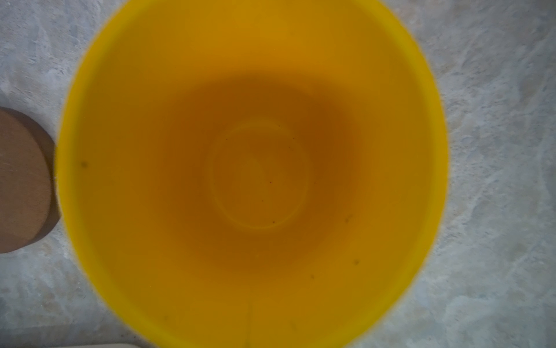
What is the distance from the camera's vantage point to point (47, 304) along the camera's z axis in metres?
0.170

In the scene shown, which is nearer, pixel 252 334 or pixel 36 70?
pixel 252 334

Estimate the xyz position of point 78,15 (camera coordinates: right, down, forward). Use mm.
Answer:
(-137, -111, 146)

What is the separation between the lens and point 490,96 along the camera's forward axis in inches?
5.29

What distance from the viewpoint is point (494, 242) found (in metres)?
0.143

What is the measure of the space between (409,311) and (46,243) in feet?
0.989

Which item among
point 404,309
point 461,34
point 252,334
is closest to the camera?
point 252,334

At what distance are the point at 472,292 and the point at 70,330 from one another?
1.091 feet

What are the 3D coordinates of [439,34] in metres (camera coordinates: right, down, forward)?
(0.120, -0.089, 0.133)

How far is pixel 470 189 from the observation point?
14.1cm

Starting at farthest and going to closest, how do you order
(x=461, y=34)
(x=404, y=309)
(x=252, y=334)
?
(x=404, y=309)
(x=461, y=34)
(x=252, y=334)

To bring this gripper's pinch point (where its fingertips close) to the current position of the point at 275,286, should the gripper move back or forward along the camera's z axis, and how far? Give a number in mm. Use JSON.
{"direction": "back", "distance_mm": 20}

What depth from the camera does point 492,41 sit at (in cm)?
13.1

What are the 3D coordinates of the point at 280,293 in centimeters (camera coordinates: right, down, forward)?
(0.6, 4.1, 7.1)

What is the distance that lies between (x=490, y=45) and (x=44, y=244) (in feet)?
1.202

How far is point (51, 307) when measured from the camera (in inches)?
6.70

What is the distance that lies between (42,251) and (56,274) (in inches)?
0.84

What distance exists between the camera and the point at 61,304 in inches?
6.67

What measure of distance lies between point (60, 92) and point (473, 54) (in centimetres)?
30.2

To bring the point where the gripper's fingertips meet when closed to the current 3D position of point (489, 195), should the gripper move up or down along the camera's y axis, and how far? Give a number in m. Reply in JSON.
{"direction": "up", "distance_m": 0.036}

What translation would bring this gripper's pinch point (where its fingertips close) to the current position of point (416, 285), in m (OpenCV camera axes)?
(0.120, 0.030, 0.056)

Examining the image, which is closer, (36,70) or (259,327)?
(259,327)

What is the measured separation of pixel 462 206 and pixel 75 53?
30.8 cm

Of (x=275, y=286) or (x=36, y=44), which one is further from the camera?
(x=36, y=44)

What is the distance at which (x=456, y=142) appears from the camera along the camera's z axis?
0.454ft

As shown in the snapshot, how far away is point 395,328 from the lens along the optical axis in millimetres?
154

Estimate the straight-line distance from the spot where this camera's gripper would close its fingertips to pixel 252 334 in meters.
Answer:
0.034
